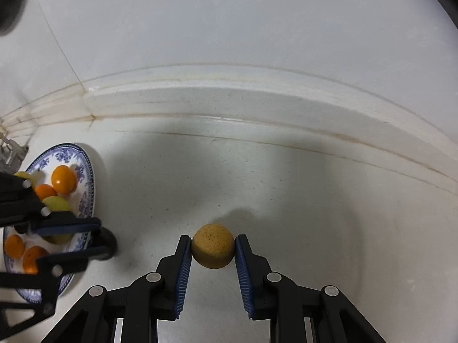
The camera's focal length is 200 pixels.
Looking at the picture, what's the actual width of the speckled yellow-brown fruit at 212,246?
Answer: 26 mm
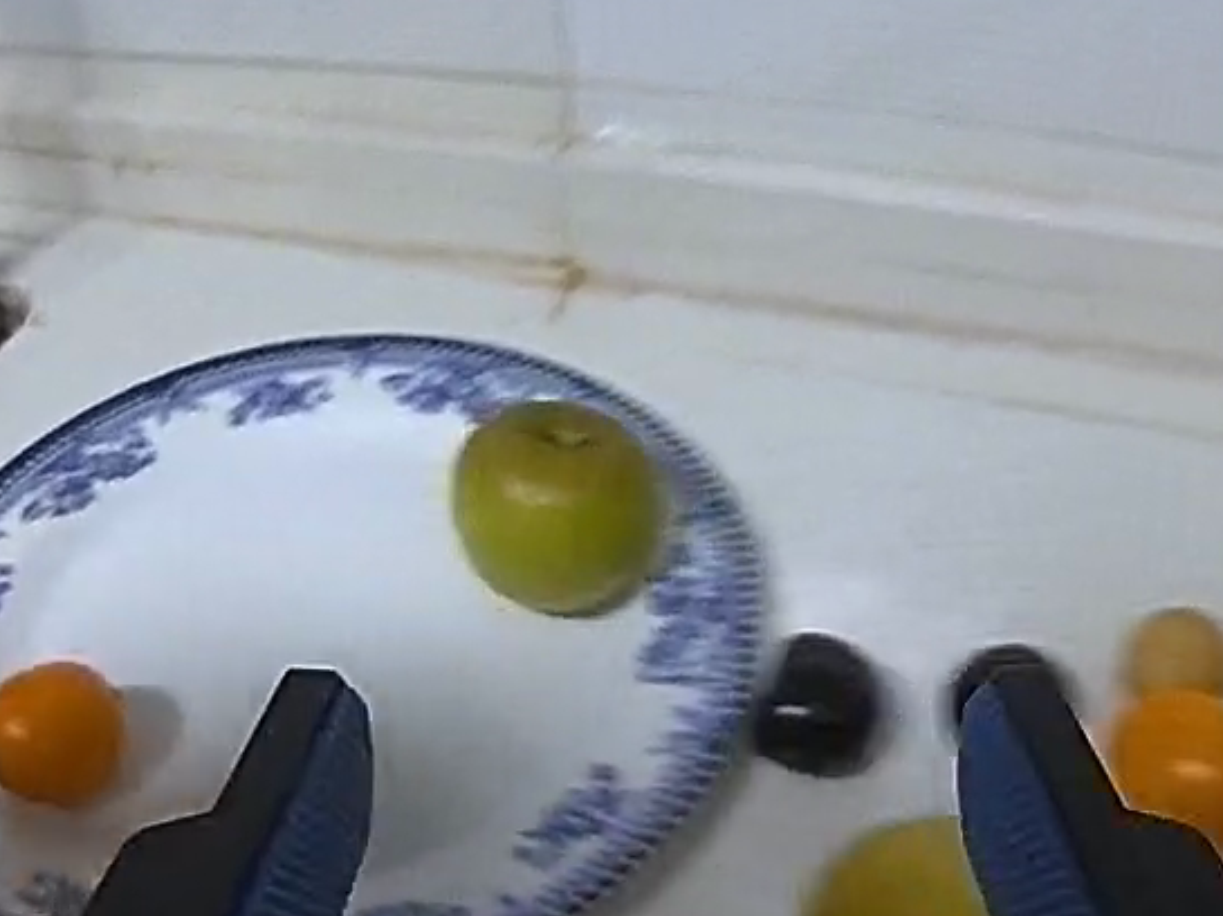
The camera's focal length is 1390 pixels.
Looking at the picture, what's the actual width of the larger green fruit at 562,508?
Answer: 48 mm
